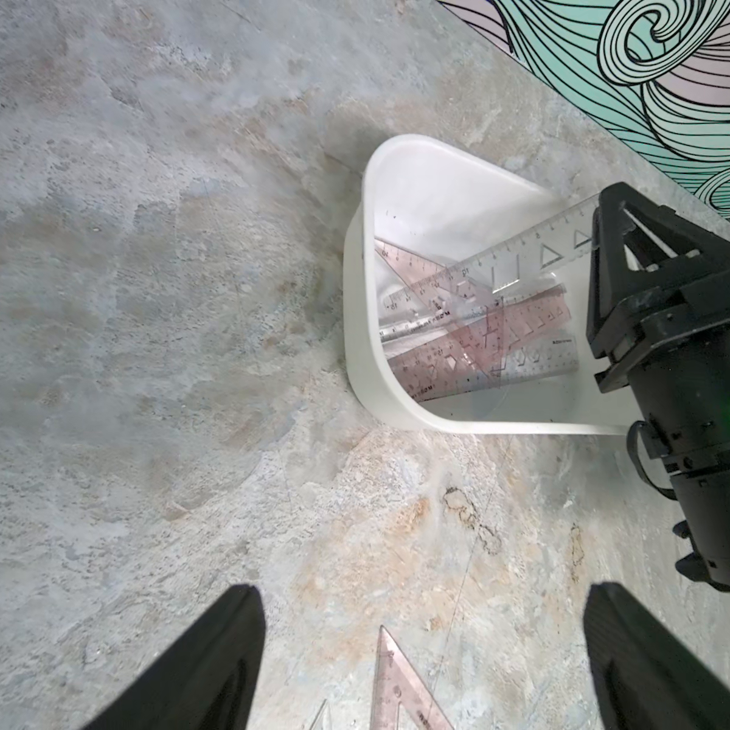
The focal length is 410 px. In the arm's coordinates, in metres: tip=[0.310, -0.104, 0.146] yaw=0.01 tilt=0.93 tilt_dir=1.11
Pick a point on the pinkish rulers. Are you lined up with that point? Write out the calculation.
Pinkish rulers: at (480, 354)
Spot straight below the gripper: (284, 559)
Error right in the picture ≈ 0.127 m
Error up in the picture ≈ 0.125 m
Picture right, in the arm's axes = (cos(yaw), sin(yaw)) = (cos(0.01), sin(0.01)) = (1.000, 0.010)
Picture up, in the arm's axes = (-sin(yaw), cos(yaw)) = (-0.010, 1.000)
Move = error right × picture right + error up × picture up = 0.127 × (1.000, 0.010) + 0.125 × (-0.010, 1.000) = (0.126, 0.126) m
Goal = tip + move = (0.310, -0.104) + (0.126, 0.126) = (0.436, 0.022) m
Length of the move = √(0.126² + 0.126²) = 0.178 m
Lined up (within 0.02 m)? 0.178 ≥ 0.02, so no
